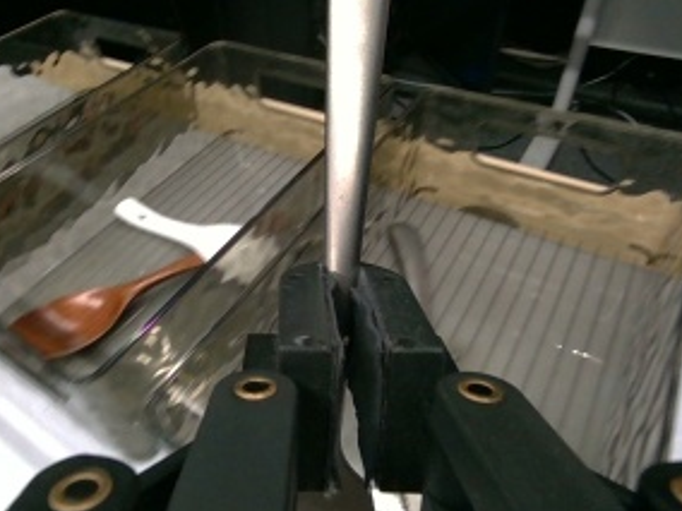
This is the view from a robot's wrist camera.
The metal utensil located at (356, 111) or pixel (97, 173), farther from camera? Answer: pixel (97, 173)
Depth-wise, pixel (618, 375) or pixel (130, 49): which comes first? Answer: pixel (618, 375)
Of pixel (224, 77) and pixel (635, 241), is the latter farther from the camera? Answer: No.
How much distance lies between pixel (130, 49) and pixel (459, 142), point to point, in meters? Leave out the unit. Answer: 0.292
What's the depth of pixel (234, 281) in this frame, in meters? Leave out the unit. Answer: 0.246
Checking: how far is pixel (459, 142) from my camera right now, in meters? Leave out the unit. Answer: 0.344
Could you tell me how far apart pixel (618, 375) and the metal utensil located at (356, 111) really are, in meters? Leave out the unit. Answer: 0.245
